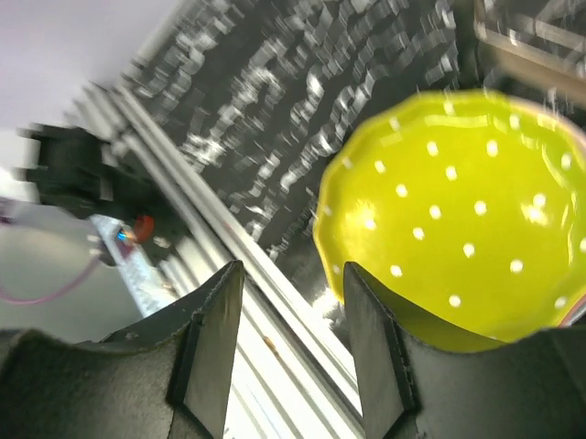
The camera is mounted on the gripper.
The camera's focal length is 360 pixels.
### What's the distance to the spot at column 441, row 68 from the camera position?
13.7 inches.

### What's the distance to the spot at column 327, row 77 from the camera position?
16.0 inches.

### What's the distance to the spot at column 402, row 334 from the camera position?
2.9 inches.

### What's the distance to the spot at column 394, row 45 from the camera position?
14.9 inches.

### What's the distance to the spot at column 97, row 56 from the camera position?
24.4 inches.

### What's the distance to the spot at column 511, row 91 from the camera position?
12.3 inches.

